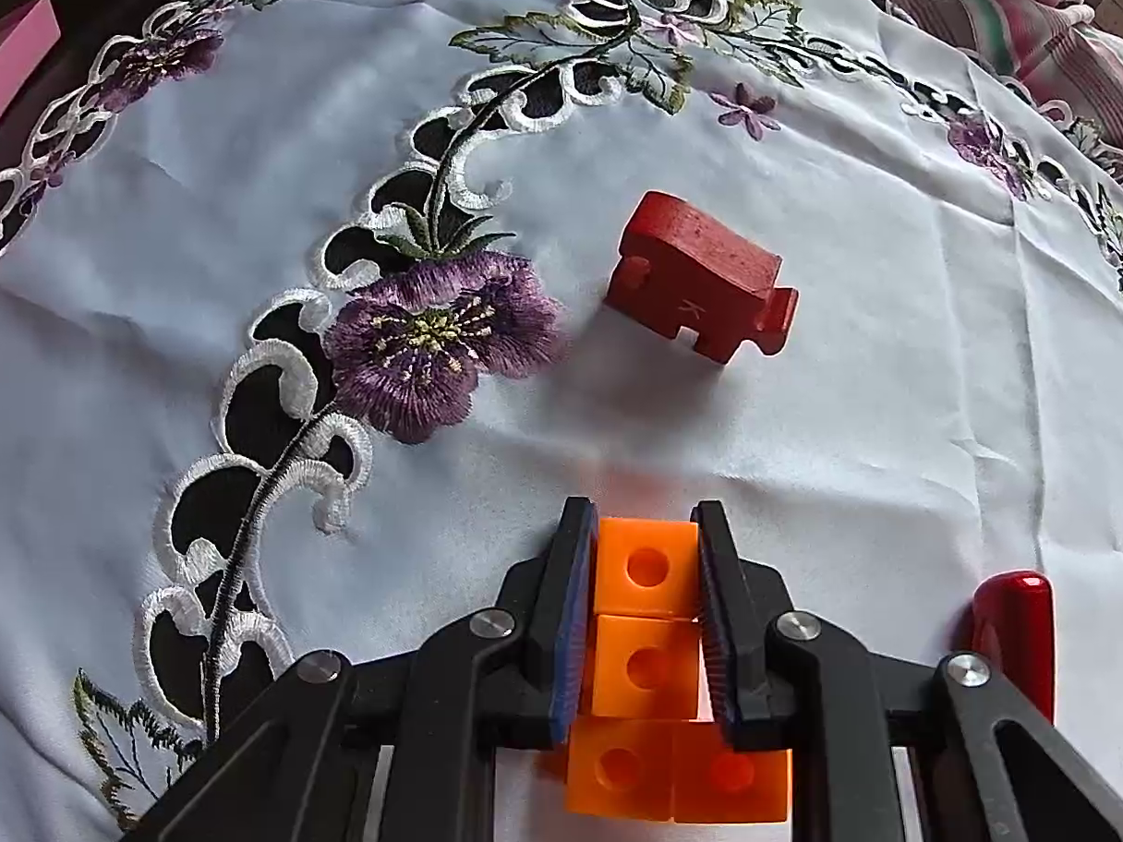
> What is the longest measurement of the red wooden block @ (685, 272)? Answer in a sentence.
It measures roughly 45 mm.
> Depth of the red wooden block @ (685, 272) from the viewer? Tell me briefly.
Depth: 130 mm.
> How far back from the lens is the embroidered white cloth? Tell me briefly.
About 100 mm from the camera.
